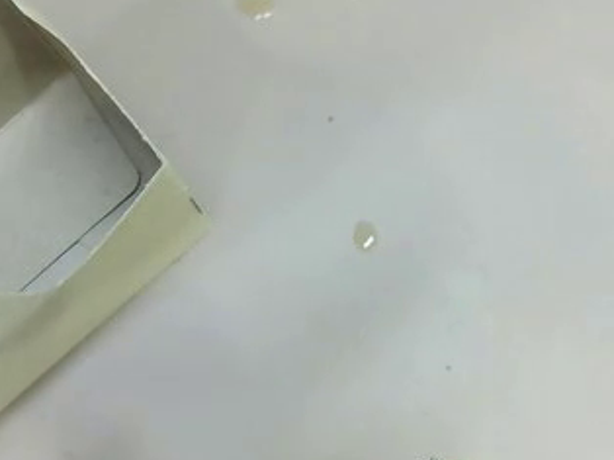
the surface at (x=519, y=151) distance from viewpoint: 25 cm
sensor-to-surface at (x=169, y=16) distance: 26 cm
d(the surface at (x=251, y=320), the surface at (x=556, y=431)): 11 cm
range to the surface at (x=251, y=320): 24 cm
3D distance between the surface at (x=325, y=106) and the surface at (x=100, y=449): 14 cm
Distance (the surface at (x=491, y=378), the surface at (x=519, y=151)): 8 cm
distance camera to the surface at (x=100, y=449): 23 cm
